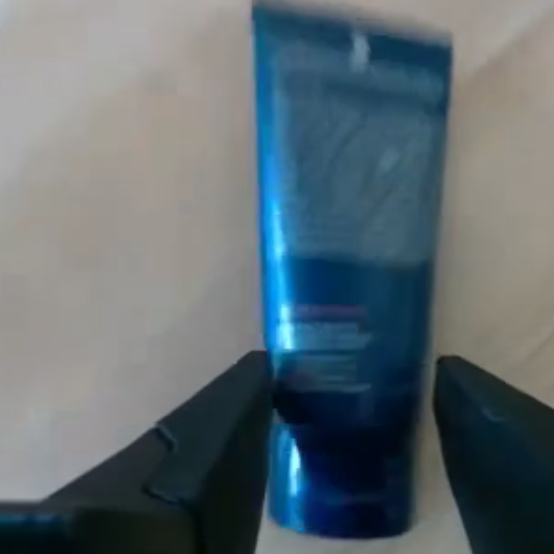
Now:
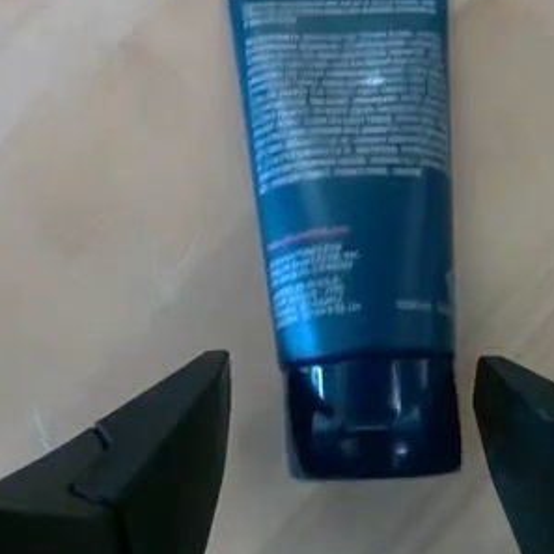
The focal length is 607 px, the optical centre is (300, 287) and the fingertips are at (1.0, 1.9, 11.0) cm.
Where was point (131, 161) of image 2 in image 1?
[143, 185]
